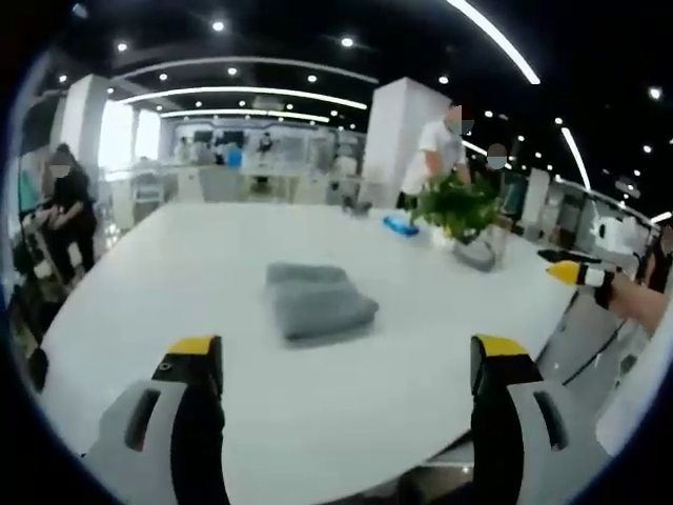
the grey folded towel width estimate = 6.7 inches.
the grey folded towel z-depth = 15.6 inches.
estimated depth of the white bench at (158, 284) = 14.8 inches.
